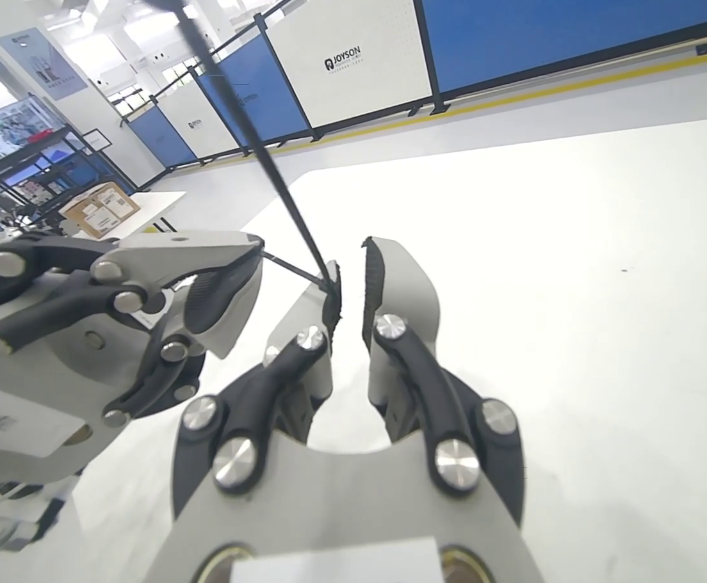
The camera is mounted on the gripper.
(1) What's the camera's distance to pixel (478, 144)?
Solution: Roughly 155.8 centimeters from the viewpoint.
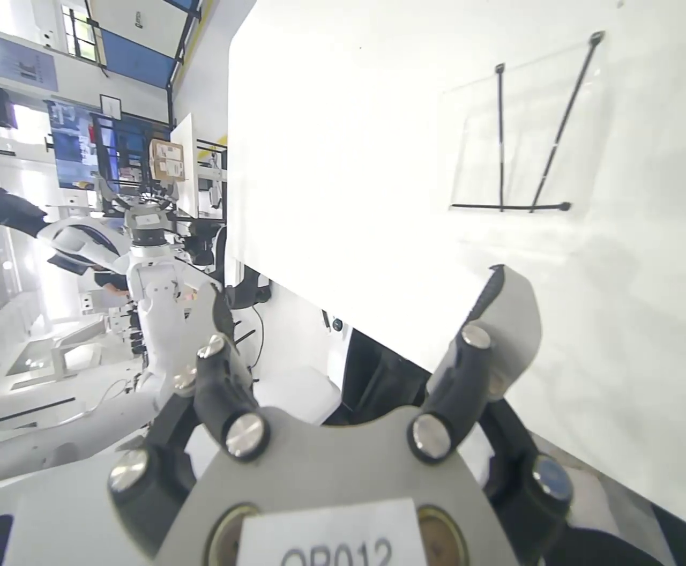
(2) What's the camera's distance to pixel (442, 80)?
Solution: Roughly 23.1 centimeters from the viewpoint.
